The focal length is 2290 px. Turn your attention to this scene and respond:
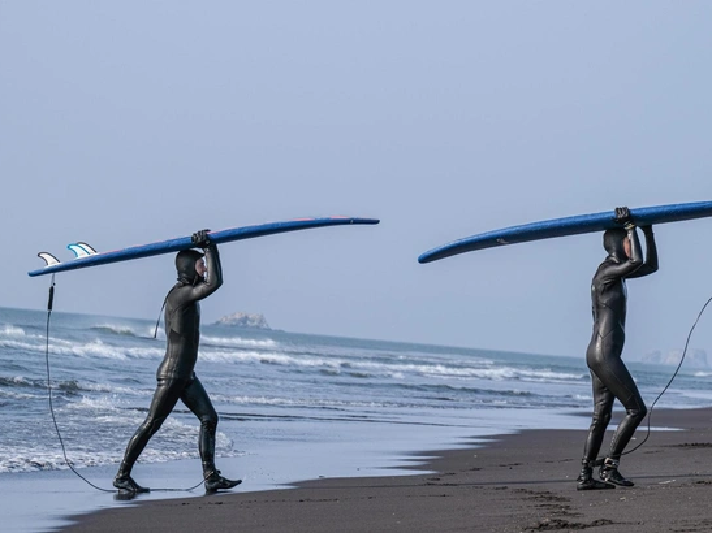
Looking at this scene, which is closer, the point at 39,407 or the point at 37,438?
the point at 37,438

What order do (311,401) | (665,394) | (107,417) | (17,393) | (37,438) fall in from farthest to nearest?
(665,394), (311,401), (17,393), (107,417), (37,438)

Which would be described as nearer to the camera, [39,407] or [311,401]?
[39,407]

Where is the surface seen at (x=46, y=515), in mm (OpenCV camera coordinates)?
(-2072, 1667, 15375)

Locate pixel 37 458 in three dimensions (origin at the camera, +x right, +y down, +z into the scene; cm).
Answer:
(-300, 180, 2160)

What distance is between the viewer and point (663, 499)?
583 inches

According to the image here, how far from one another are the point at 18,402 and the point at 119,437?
621 cm

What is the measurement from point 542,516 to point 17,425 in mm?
13866

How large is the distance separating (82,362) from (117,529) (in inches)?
1794

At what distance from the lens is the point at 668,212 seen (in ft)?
56.2

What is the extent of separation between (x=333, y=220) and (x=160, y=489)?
8.54ft

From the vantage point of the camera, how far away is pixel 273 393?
4804cm

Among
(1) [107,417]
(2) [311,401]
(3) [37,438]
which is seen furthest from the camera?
(2) [311,401]

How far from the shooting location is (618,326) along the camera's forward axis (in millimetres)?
16859

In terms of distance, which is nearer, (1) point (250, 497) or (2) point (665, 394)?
(1) point (250, 497)

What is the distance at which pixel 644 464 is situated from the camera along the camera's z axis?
71.0ft

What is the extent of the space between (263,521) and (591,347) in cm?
343

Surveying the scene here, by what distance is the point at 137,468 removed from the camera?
2134 cm

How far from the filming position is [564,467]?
22.2m

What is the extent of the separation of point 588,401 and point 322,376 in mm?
11640

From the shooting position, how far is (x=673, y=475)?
19.2m

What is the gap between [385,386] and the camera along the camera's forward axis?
6256 cm

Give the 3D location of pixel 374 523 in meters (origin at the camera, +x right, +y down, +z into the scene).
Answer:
(0.11, 1.59, 14.22)
